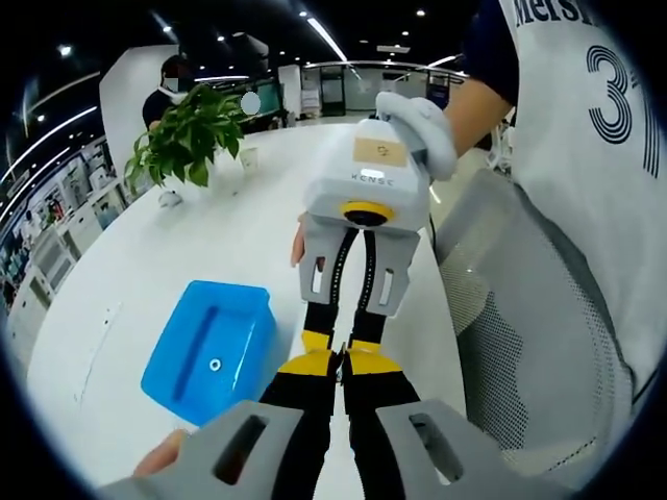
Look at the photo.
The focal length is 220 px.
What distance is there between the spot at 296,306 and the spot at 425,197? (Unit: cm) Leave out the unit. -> 22.8
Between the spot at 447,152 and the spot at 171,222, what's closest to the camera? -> spot at 447,152
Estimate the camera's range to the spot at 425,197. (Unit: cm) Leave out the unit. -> 10.3
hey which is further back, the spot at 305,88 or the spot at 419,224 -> spot at 305,88
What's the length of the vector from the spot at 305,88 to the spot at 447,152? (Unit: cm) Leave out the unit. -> 691.4
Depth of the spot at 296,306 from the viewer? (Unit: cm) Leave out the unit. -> 28.2
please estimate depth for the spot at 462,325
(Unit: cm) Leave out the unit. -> 27.7
